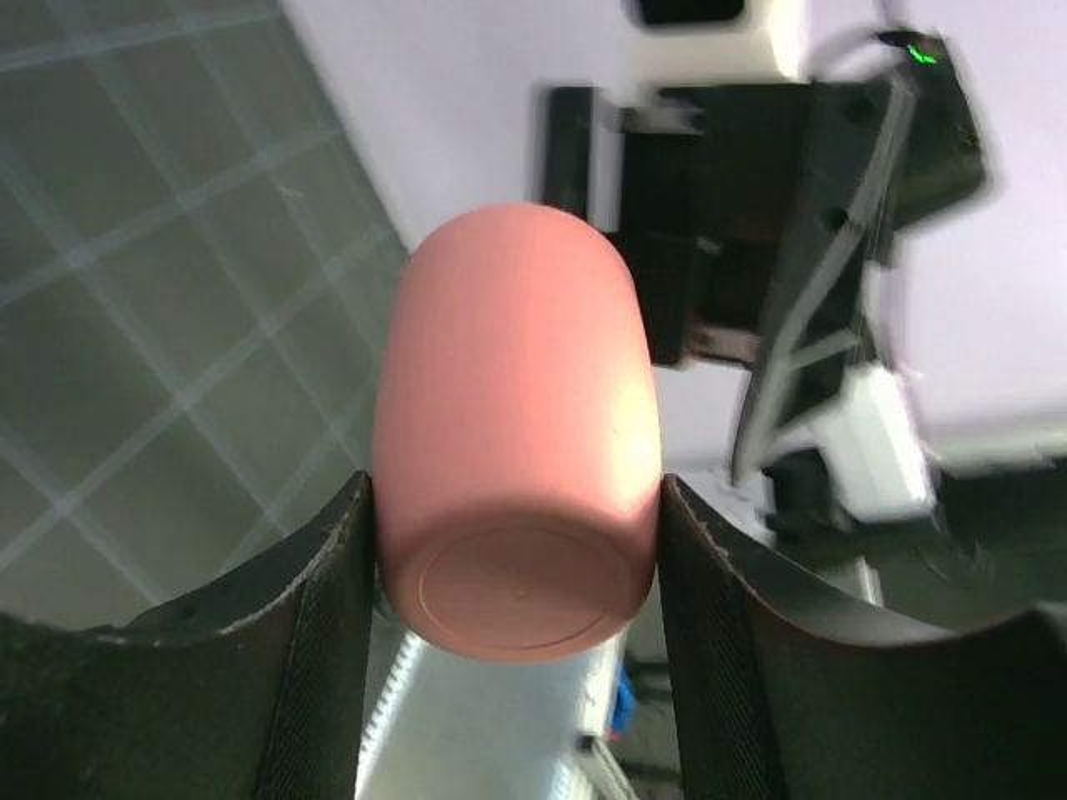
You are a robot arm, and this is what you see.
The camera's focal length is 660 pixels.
I need the width of the pink cup.
Approx. 5.9 centimeters
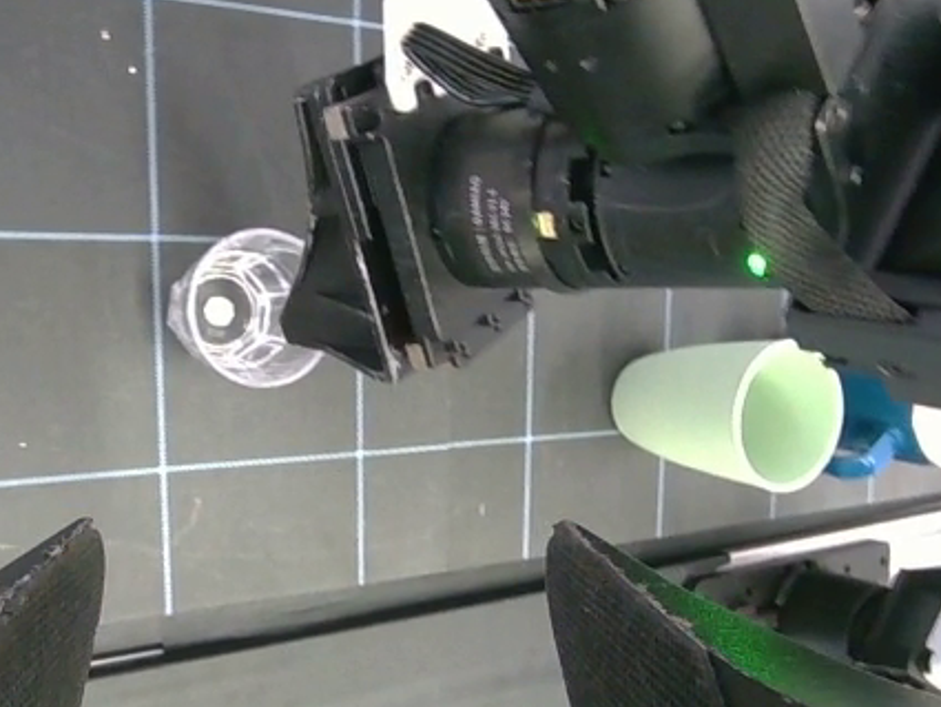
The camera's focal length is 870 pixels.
I need the width of the pale green cup.
Approx. 7.1 centimeters
